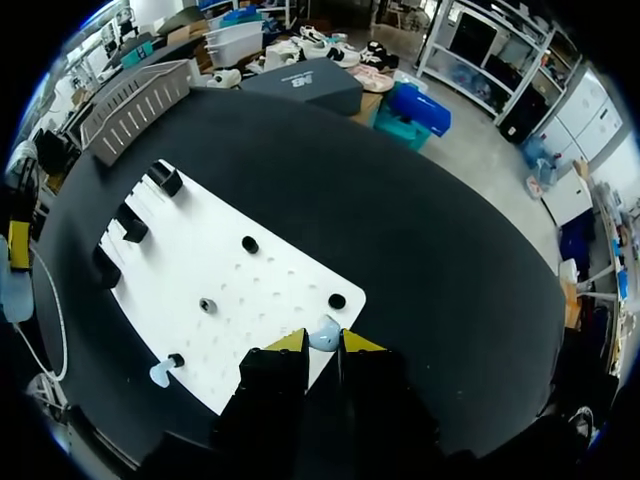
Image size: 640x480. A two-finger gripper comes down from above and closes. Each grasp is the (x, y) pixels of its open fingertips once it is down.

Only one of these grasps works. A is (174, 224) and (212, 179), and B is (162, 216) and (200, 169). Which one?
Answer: B

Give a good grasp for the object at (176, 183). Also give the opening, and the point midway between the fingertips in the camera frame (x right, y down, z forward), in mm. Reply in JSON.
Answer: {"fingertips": [[161, 213], [197, 170]], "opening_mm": 57, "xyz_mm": [-146, -60, 169]}

